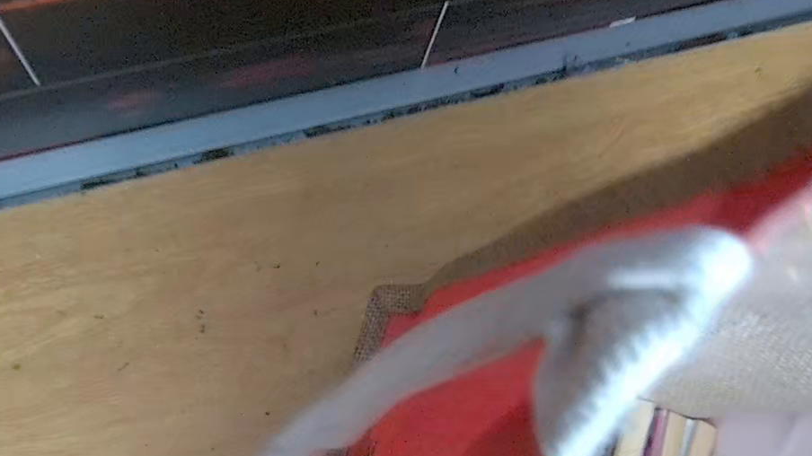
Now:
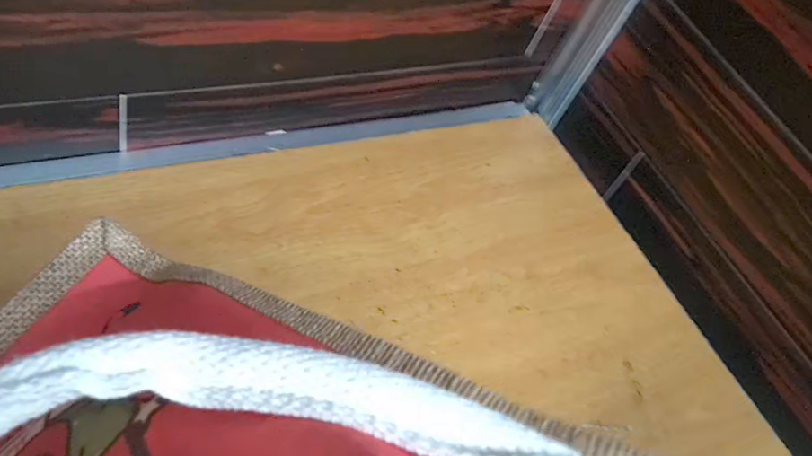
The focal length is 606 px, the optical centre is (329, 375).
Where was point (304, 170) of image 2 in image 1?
[669, 91]
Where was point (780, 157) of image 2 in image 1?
out of view
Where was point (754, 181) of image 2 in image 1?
out of view
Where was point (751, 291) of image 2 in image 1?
out of view
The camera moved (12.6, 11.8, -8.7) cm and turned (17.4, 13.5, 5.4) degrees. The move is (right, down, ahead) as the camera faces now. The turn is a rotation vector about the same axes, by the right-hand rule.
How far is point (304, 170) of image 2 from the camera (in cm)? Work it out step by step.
In image 1: (669, 91)
Lens distortion: small, but non-square pixels can throw off triangulation
Depth ≈ 54.3 cm
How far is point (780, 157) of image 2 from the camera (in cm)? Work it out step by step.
In image 1: out of view, so can't triangulate
Depth ≈ 54.1 cm
